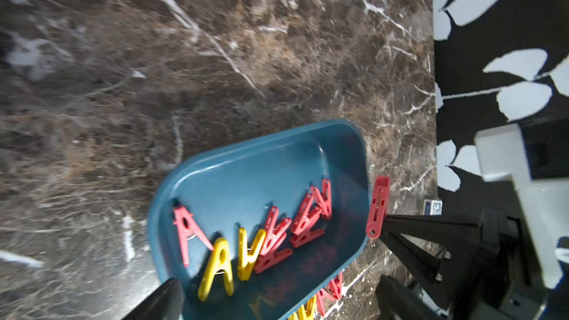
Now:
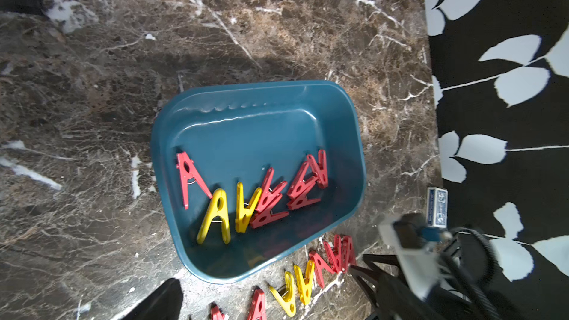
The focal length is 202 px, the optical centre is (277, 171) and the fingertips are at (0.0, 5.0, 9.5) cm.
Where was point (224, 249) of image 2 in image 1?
[226, 302]
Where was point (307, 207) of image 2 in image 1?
[311, 242]
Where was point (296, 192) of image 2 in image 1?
[300, 229]
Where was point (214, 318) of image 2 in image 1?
out of view
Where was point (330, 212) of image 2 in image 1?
[336, 249]
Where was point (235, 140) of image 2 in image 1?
[236, 183]
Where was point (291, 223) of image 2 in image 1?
[295, 262]
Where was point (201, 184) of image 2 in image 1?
[201, 236]
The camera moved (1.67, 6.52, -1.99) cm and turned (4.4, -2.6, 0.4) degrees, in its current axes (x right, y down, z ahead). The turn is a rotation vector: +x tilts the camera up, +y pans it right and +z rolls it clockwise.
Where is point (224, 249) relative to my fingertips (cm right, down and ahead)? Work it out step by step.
Same point in image 1: (226, 302)
Lens distortion: small
With the camera's turn undone = (226, 302) rotated by (-4.4, 2.6, -0.4) degrees = (234, 324)
Parallax in y = 324 - 249 = 75 px
Pixels from centre = 324 - 171 = 153 px
Depth = (focal length × move down - pixels from centre × move ahead) / parallax = (202 × 6.52 - 153 × (-1.99)) / 75 = (1317.04 - (-304.47)) / 75 = 1621.51 / 75 = 21.6 cm
Right of the camera ≈ -5.6 cm
Down from the camera ≈ 7.8 cm
From the fingertips = (right, down, depth) - fingertips = (-5.6, 7.8, 21.6) - (0.0, 5.0, 9.5) = (-5.6, 2.8, 12.1) cm
Would closing now pinch that exact spot? no
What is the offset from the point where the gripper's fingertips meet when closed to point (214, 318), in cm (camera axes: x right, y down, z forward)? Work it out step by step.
Same point in image 1: out of view, so can't triangulate
Depth by eye ≈ 22.6 cm
Right of the camera ≈ -7.0 cm
Down from the camera ≈ 15.4 cm
From the fingertips = (right, down, depth) - fingertips = (-7.0, 15.4, 22.6) - (0.0, 5.0, 9.5) = (-7.0, 10.4, 13.1) cm
Would closing now pinch that exact spot? no
